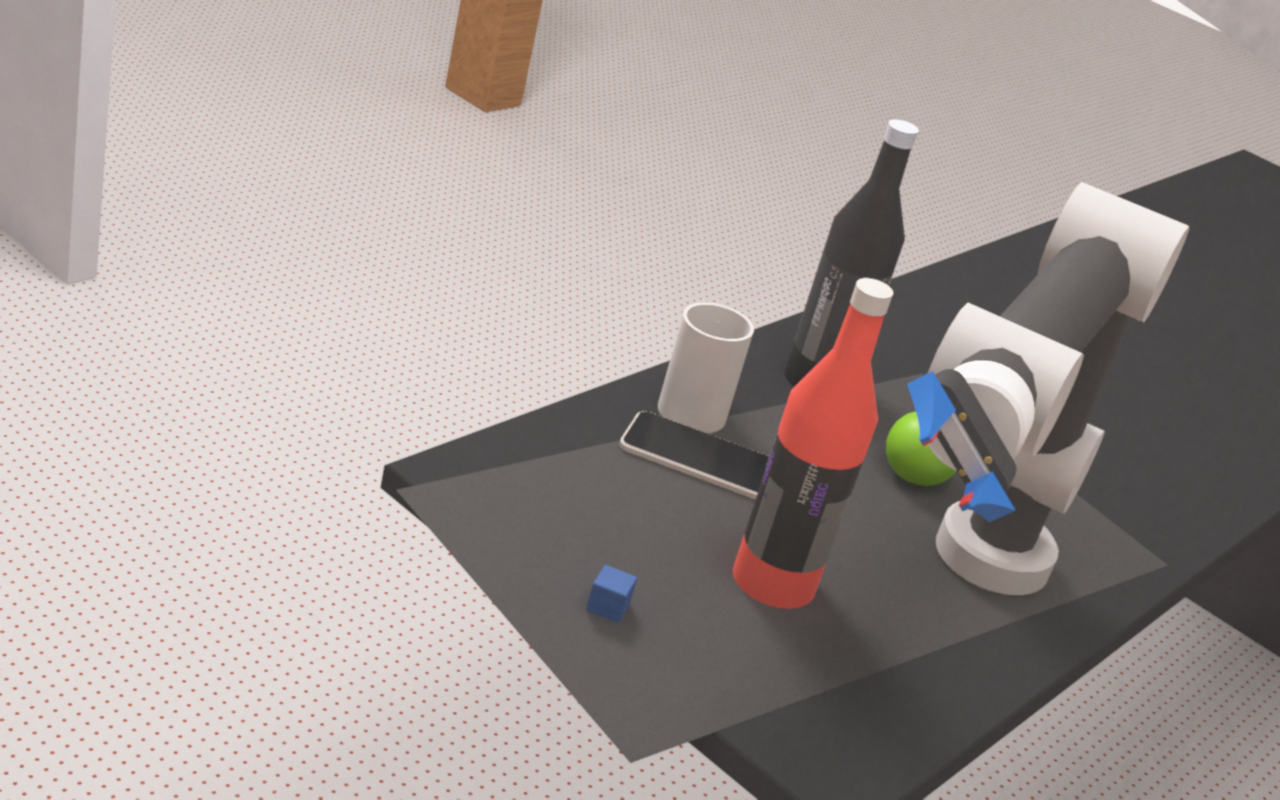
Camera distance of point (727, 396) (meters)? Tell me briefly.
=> 1.67 metres.
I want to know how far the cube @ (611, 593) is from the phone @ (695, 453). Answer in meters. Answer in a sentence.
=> It comes to 0.28 metres.
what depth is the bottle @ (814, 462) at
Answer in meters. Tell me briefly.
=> Roughly 1.39 metres from the viewpoint.
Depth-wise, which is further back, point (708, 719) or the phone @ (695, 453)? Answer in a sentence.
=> That's the phone @ (695, 453).
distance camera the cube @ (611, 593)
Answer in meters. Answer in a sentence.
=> It's roughly 1.39 metres from the lens.
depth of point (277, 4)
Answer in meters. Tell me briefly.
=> Roughly 4.03 metres.
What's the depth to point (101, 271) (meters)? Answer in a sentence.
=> I'd estimate 2.85 metres.
